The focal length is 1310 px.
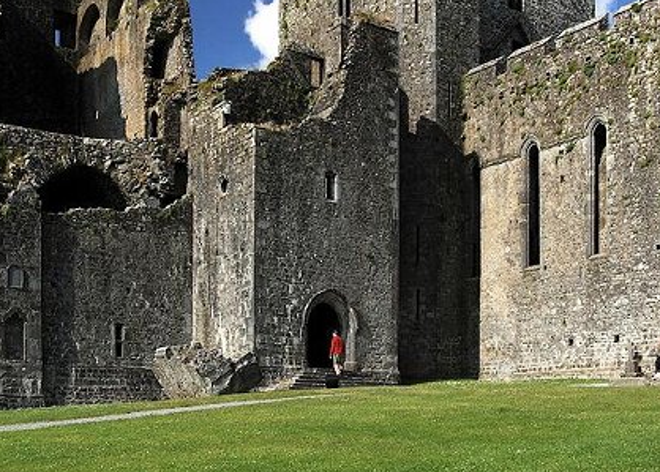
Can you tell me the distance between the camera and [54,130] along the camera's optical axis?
167 ft

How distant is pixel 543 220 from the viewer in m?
39.3

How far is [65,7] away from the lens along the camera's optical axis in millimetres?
52989

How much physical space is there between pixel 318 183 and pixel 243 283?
3747 millimetres

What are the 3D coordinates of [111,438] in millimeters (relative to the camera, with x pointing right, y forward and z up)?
(-3770, 22816, -3480)

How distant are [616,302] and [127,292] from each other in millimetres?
14283

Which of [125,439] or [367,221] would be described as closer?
[125,439]

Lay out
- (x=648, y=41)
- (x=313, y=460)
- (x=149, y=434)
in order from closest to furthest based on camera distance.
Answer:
(x=313, y=460) → (x=149, y=434) → (x=648, y=41)

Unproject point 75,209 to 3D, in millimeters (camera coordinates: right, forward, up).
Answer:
(-7530, 38812, 796)

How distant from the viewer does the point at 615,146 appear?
120ft

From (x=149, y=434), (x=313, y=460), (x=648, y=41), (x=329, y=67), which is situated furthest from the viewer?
(x=329, y=67)

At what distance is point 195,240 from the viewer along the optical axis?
4056cm

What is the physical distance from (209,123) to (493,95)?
9129 millimetres

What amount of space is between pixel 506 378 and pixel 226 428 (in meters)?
17.9

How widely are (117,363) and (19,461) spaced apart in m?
18.5

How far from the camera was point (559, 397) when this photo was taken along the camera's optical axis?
27556 mm

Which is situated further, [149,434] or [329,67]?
[329,67]

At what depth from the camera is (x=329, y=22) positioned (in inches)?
1880

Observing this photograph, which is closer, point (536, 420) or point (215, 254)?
point (536, 420)

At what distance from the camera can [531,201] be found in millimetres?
40293

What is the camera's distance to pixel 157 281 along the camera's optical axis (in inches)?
1567

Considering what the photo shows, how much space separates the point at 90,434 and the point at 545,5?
99.8 feet

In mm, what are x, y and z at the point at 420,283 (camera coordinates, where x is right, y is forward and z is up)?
(2935, 42439, -1528)
